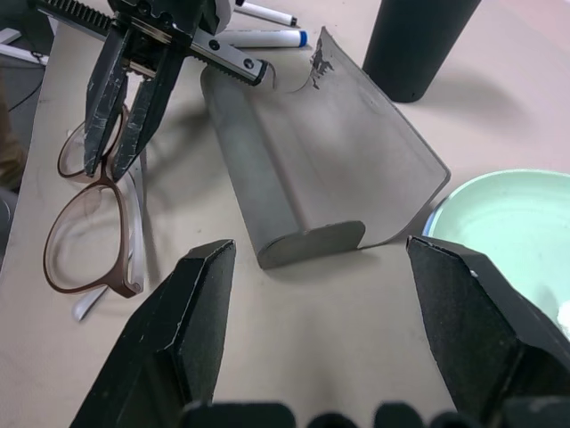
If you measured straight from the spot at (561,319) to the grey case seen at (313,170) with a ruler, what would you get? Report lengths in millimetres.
About 150 mm, straight-line.
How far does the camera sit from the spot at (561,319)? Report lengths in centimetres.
17.1 cm from the camera.
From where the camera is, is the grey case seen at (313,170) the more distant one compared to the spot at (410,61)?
nope
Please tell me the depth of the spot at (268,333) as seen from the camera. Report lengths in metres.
Close to 0.156 m.
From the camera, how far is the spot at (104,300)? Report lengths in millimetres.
Depth: 153 mm.
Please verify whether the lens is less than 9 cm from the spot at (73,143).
nope
